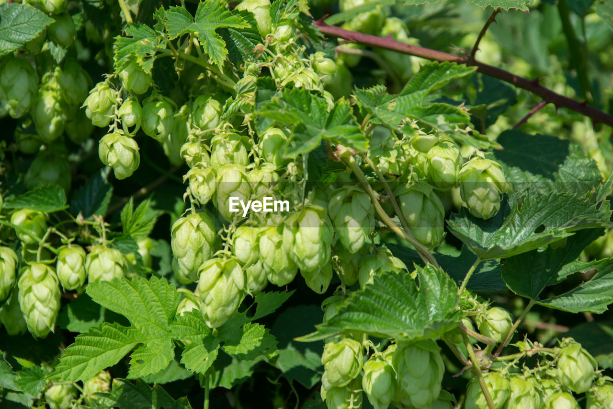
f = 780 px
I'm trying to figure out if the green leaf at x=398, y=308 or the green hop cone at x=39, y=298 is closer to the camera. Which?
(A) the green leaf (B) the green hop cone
(A)
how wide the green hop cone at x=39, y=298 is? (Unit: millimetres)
21 millimetres
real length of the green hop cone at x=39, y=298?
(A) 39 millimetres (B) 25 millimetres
(A)
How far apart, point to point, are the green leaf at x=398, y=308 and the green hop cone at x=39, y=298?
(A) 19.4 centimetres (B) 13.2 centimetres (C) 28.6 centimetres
(A)
